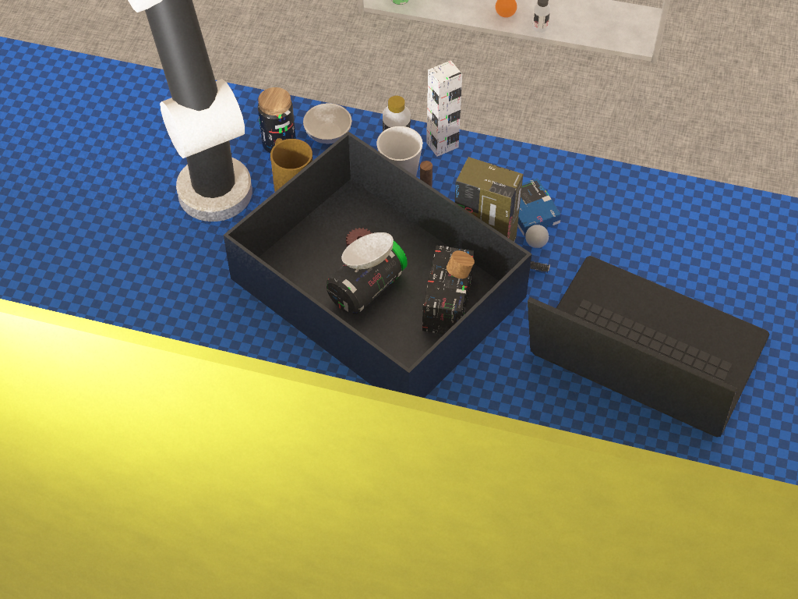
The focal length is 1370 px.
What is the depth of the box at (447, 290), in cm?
218.5
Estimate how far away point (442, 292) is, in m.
2.215
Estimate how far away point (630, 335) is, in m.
2.243
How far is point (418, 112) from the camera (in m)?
3.735
